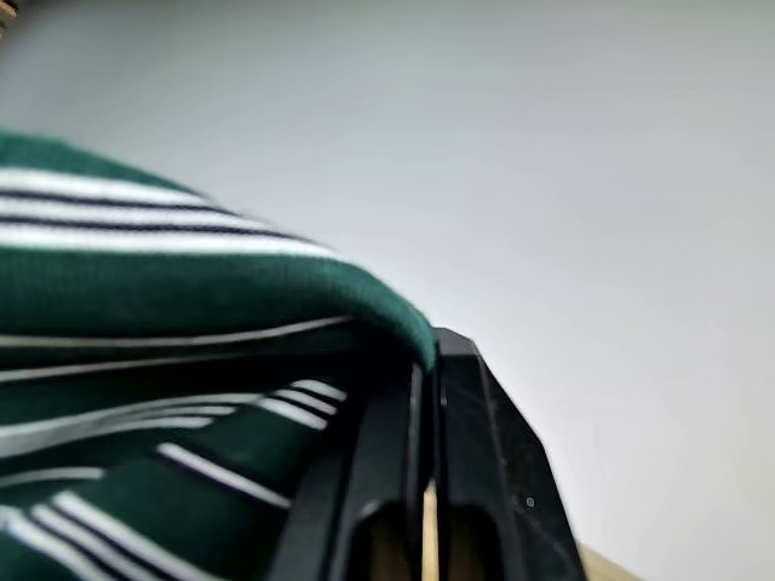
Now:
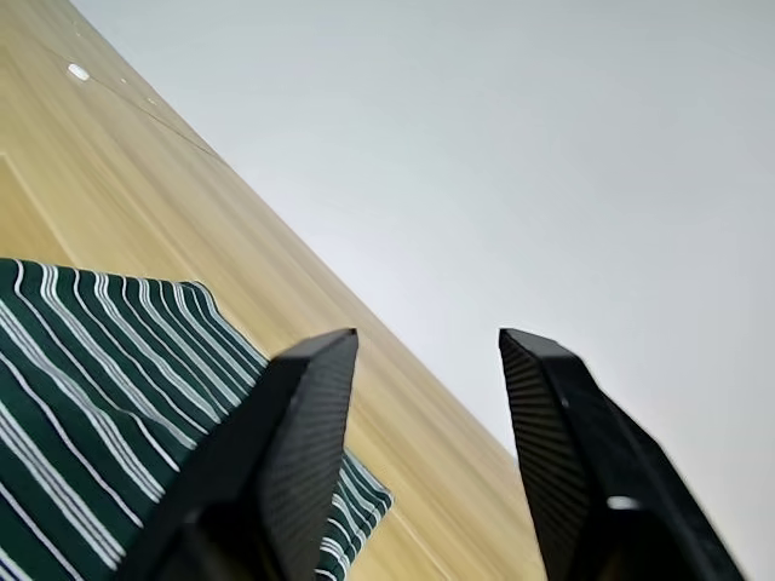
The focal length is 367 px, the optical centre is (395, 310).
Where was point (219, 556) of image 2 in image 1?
on the gripper
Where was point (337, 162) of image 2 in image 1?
hidden
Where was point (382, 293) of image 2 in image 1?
hidden
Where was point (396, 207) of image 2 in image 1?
hidden
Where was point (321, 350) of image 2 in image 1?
on the gripper
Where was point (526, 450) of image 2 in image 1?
on the gripper
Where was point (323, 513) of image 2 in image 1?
on the gripper
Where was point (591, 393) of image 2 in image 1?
on the gripper
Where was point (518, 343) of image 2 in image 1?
on the gripper
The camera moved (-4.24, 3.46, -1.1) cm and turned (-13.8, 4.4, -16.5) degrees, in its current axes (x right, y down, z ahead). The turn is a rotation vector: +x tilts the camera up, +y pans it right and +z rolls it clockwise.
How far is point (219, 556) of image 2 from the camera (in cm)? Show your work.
In image 1: it moves with the camera, so can't triangulate
Depth ~ 5.3 cm
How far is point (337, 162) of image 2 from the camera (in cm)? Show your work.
In image 1: hidden, so can't triangulate
Depth ~ 64.8 cm
